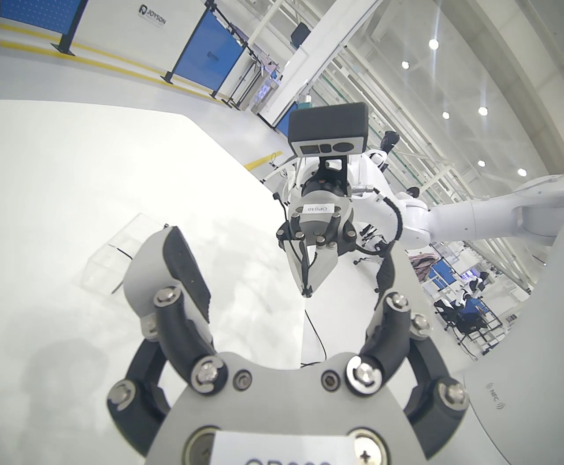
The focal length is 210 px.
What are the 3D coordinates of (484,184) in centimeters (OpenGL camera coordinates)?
(457.8, 110.2, -459.0)

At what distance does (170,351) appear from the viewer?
0.223 feet

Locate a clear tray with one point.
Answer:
(103, 263)

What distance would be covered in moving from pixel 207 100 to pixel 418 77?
4105 mm

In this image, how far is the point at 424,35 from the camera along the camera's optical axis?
331.7 centimetres

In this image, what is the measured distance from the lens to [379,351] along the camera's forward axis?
6.8 cm

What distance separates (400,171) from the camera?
16.332ft

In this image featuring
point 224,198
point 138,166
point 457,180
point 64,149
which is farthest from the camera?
point 457,180

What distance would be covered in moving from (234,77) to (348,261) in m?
3.819

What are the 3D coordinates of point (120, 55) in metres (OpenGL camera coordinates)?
(-1.694, 1.816, -1.989)

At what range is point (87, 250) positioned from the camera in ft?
0.726

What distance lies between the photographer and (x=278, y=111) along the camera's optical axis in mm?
4215

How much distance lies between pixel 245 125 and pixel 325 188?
4453 millimetres

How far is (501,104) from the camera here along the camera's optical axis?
346.3 cm

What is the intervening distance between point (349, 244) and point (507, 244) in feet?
20.794

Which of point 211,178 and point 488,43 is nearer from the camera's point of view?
point 211,178

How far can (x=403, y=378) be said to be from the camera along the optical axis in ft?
6.085

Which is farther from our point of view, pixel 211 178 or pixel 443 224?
pixel 211 178
